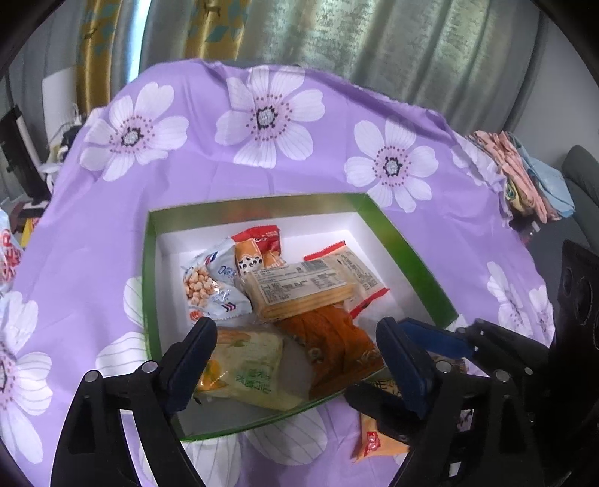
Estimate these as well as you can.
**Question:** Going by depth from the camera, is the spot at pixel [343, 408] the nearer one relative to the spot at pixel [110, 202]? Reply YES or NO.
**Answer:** YES

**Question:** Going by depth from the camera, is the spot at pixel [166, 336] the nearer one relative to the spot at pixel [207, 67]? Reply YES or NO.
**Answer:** YES

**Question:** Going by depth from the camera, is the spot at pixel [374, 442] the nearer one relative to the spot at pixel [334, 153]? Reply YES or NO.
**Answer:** YES

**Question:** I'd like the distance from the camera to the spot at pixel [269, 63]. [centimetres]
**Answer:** 60.5cm

